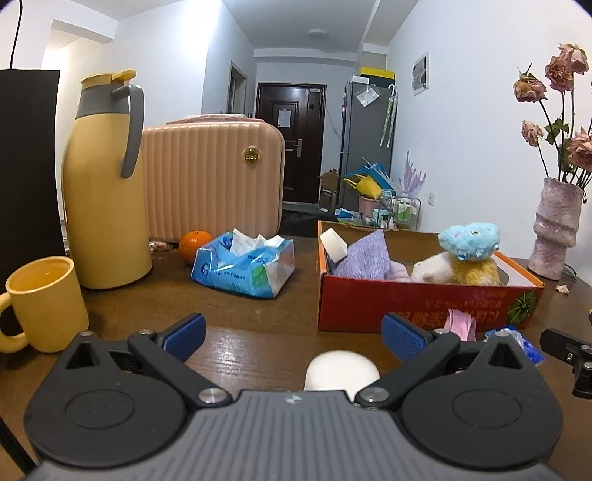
the pink scrunchie near (461, 324) distance from the white soft ball near (340, 370): 0.115 metres
sensor-to-pink case near (211, 181) distance: 0.462 metres
direct distance the pink case near (211, 181)–the blue tissue packet near (244, 263): 0.183 metres
the red cardboard box near (414, 300) depth from viewpoint: 0.280 metres
farther target (the blue tissue packet near (244, 263), the pink scrunchie near (461, 324)): the blue tissue packet
